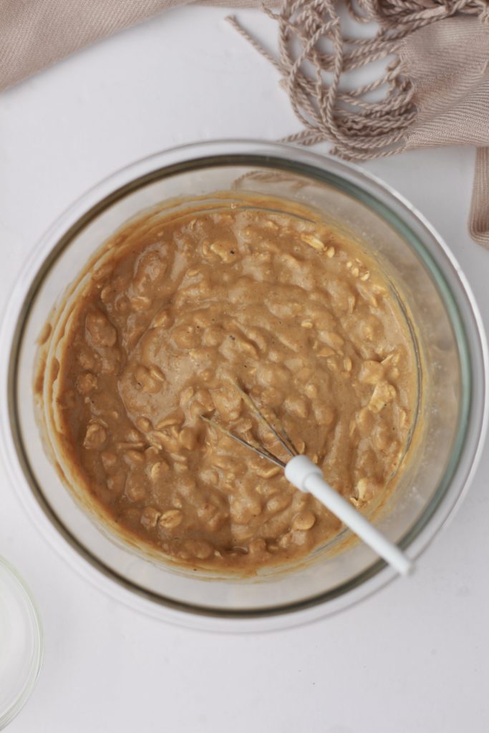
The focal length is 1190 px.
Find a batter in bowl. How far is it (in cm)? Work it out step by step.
Pixel: (192, 364)
Endpoints: (102, 508), (363, 250)
Span in the image = sqrt((363 - 102)^2 + (508 - 250)^2) = 367 px
Actual span ≈ 17.4 cm
Depth = focal length * actual span / span in the image = 1190 * 17.4 / 367 = 56.4 cm
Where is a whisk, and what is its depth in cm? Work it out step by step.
Pixel: (317, 487)
Endpoints: (233, 383), (409, 570)
Span in the image = sqrt((409 - 233)^2 + (570 - 383)^2) = 257 px
Actual span ≈ 10.5 cm
Depth = focal length * actual span / span in the image = 1190 * 10.5 / 257 = 48.6 cm
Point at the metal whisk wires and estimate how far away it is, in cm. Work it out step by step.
Pixel: (267, 426)
Endpoints: (201, 415), (293, 457)
Span in the image = sqrt((293 - 201)^2 + (457 - 415)^2) = 101 px
Actual span ≈ 4.7 cm
Depth = focal length * actual span / span in the image = 1190 * 4.7 / 101 = 55.4 cm
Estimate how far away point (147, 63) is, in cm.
58.6
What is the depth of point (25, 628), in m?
0.592
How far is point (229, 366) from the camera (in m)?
0.564
